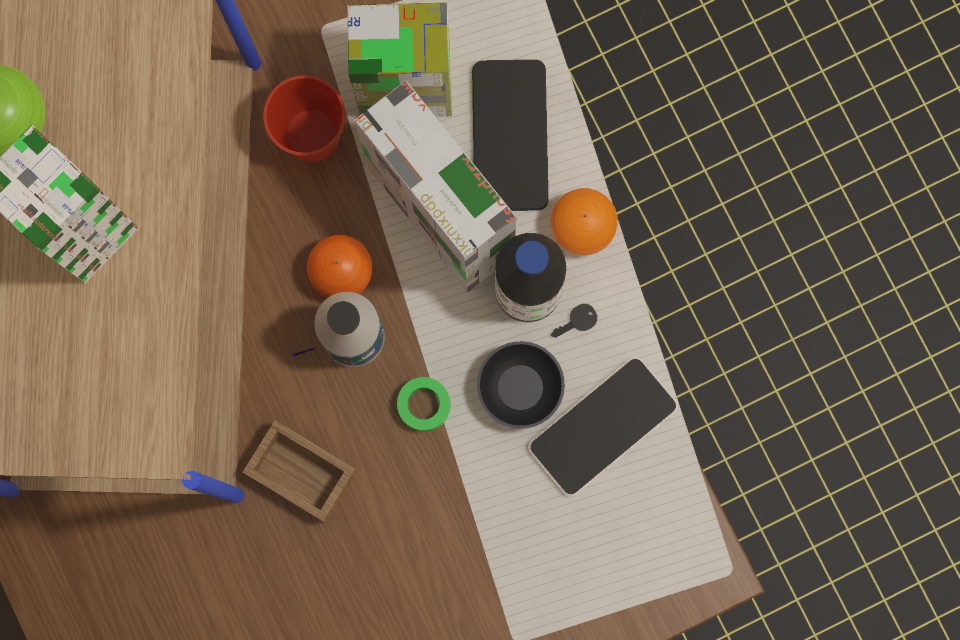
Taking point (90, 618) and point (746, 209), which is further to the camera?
point (746, 209)

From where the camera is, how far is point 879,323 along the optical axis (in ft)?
8.690

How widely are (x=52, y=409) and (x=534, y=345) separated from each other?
1.656 feet

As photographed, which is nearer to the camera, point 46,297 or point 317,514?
point 46,297

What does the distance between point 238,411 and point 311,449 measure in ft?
0.290

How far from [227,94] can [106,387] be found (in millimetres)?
446

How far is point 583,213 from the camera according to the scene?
199.4 cm

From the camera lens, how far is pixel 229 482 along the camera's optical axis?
6.610ft

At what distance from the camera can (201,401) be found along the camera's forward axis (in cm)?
202.5

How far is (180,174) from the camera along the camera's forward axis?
175.2 centimetres

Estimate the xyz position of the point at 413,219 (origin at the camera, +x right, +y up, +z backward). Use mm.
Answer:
(-66, 99, -2012)

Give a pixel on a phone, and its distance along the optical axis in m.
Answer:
(602,426), 2.021 m

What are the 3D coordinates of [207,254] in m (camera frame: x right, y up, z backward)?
(-0.274, 0.066, -2.044)

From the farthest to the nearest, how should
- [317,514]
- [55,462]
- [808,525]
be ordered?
[808,525] → [317,514] → [55,462]

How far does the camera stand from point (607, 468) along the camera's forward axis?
201.7cm

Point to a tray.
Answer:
(300, 471)

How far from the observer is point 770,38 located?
2.699 metres

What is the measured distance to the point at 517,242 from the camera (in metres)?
1.891

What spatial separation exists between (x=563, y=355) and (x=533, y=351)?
36mm
